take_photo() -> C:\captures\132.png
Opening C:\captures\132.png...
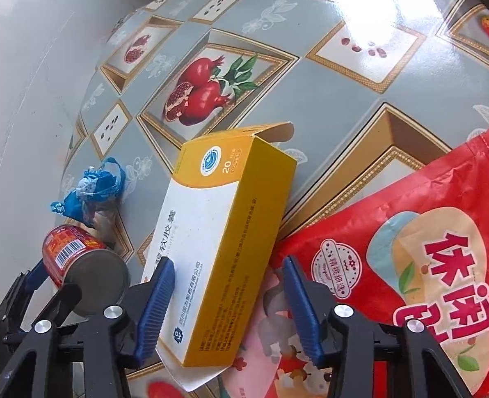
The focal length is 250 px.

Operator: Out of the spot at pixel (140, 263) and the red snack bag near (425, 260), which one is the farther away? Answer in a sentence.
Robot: The spot at pixel (140, 263) is the more distant one.
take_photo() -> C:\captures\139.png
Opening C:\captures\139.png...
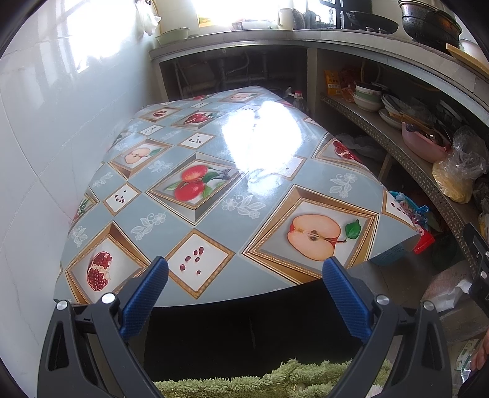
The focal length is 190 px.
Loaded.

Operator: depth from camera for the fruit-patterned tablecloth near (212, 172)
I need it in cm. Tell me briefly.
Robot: Looks like 32 cm.
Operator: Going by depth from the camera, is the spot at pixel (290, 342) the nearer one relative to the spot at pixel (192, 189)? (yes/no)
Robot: Yes
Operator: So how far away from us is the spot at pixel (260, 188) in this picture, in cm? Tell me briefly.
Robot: Looks like 28 cm.
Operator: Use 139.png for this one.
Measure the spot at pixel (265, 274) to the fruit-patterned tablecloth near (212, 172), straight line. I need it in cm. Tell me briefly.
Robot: approx 19 cm
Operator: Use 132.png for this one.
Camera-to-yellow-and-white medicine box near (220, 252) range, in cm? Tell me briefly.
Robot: Roughly 10 cm from the viewpoint.
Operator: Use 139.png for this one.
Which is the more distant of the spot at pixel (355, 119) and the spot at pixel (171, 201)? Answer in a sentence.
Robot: The farther one is the spot at pixel (355, 119).
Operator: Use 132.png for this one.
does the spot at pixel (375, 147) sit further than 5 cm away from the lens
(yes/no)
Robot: Yes
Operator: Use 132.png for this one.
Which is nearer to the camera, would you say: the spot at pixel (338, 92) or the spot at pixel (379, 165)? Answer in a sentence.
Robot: The spot at pixel (379, 165) is closer.
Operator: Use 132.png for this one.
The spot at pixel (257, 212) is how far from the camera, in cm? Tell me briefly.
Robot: Estimated at 11 cm.
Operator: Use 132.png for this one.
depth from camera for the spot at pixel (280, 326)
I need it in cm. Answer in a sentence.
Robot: The depth is 12 cm.
